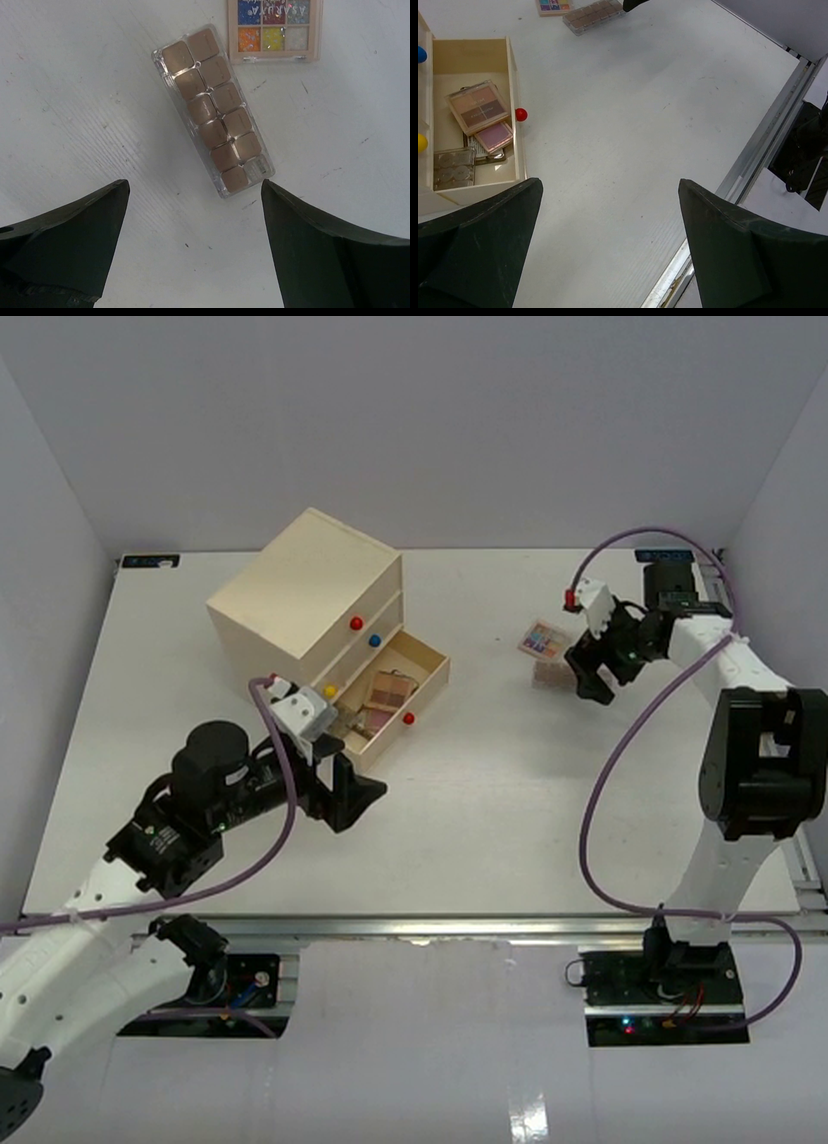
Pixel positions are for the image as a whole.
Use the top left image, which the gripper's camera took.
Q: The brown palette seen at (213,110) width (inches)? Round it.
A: 2 inches
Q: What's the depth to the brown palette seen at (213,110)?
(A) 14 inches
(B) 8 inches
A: (B)
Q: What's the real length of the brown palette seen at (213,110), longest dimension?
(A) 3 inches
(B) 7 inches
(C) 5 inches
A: (C)
